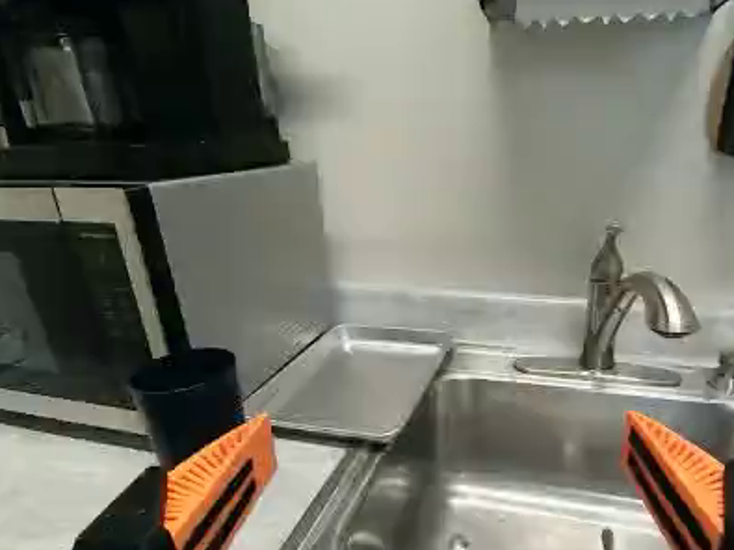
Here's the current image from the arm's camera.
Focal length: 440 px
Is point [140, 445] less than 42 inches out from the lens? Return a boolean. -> true
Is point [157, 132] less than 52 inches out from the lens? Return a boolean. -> true
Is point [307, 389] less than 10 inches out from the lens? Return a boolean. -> false
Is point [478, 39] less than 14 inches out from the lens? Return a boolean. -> false
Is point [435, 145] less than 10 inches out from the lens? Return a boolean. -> false
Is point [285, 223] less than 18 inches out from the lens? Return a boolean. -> false
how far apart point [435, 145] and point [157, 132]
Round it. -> 16 inches
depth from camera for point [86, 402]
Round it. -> 24 inches
